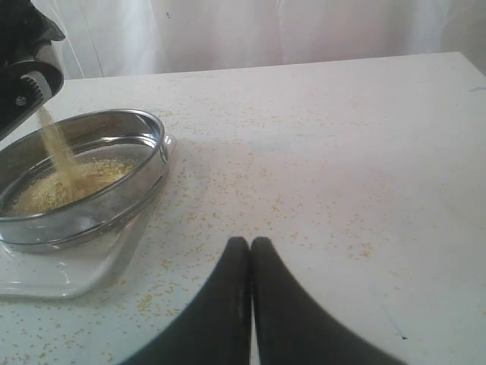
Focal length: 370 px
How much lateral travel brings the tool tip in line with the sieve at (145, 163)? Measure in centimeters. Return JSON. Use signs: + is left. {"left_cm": 9.4}
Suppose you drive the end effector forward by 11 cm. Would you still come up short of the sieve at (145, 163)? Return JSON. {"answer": true}
